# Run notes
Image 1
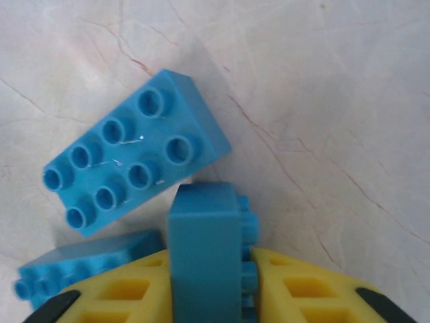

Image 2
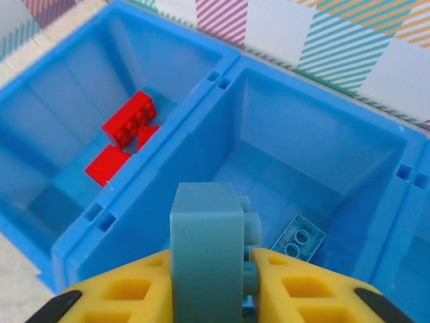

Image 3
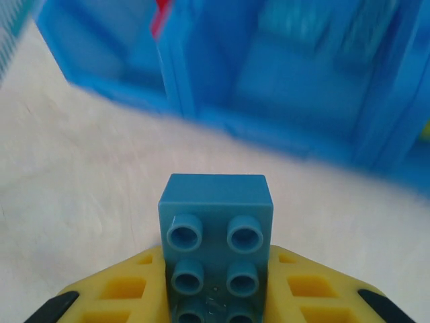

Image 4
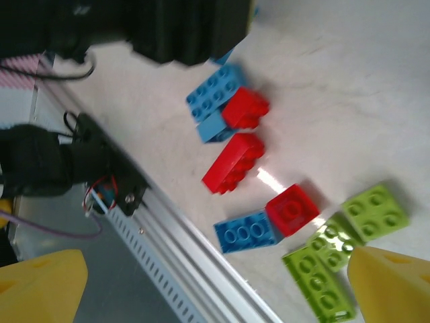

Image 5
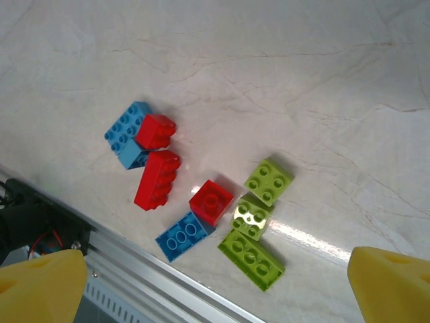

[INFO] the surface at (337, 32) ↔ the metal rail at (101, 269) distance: 15.9 inches.
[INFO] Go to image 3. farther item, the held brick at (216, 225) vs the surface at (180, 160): The surface at (180, 160).
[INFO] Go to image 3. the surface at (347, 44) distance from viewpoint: 10.1 inches.
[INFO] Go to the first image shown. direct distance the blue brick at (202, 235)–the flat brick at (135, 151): 1.4 inches.
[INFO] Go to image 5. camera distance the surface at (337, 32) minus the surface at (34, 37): -6.6 inches.
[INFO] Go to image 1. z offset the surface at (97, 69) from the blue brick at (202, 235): 1.5 inches.
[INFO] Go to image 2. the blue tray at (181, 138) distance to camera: 7.5 inches.
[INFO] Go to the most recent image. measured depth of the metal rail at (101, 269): 14.9 inches.
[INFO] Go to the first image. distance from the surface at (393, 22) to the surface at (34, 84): 5.5 inches.
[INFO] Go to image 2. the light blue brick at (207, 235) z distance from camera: 2.7 inches.
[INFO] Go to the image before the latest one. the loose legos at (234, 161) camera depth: 9.4 inches.
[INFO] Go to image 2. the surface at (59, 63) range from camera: 9.5 inches.
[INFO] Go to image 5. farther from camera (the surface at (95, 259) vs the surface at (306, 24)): The surface at (95, 259).
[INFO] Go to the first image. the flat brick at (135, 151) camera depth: 3.3 inches.
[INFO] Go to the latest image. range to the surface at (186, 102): 11.2 inches.
